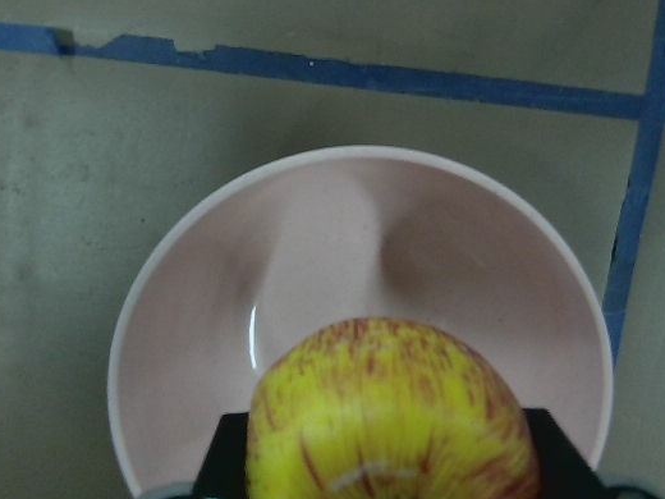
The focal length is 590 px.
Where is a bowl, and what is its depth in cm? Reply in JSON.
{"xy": [325, 236], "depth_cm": 23.7}
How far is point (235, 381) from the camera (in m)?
0.234
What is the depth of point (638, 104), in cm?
23.2
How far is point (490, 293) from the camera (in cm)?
22.9
